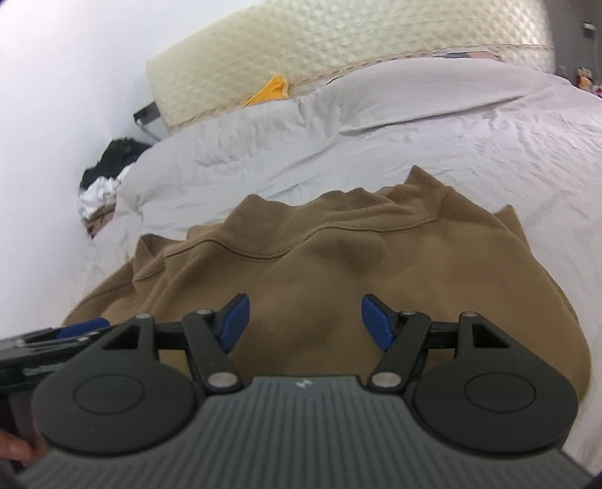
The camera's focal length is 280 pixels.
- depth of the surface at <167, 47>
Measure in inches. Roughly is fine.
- 37 inches
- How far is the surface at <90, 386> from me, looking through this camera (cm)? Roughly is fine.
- 4 centimeters
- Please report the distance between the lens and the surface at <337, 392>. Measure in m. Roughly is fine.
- 0.05 meters
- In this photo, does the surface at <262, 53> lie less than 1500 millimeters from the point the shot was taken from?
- yes
